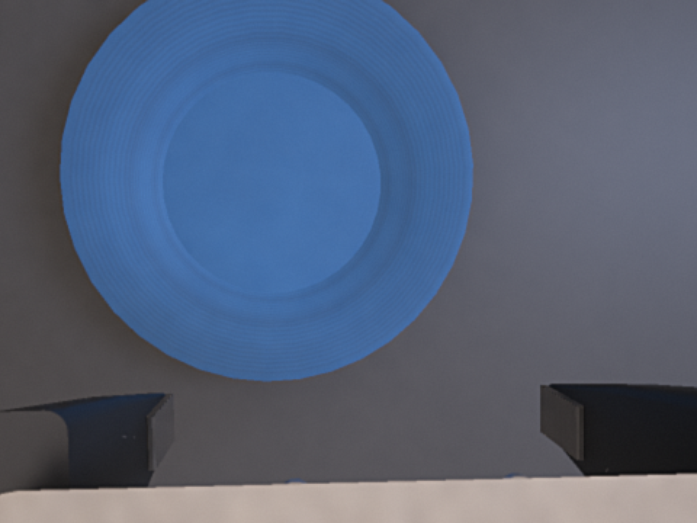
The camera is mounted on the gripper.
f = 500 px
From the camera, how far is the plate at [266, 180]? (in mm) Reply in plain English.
Roughly 201 millimetres from the viewpoint.
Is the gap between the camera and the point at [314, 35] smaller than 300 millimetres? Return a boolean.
true
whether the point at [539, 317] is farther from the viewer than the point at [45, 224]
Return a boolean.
true
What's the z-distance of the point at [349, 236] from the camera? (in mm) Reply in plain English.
The point at [349, 236] sits about 212 millimetres away.
